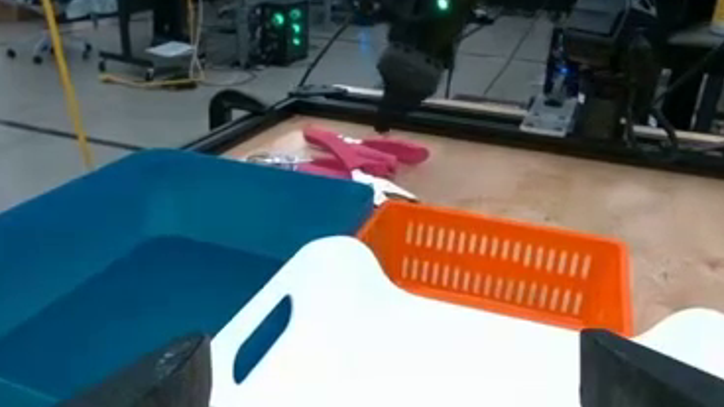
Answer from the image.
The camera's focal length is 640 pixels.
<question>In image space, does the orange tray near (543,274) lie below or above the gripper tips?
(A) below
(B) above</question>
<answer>(B) above</answer>
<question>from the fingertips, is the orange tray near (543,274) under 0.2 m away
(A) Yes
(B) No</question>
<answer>(B) No</answer>
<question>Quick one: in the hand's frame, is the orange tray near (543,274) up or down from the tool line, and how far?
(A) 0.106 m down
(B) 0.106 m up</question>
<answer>(A) 0.106 m down</answer>
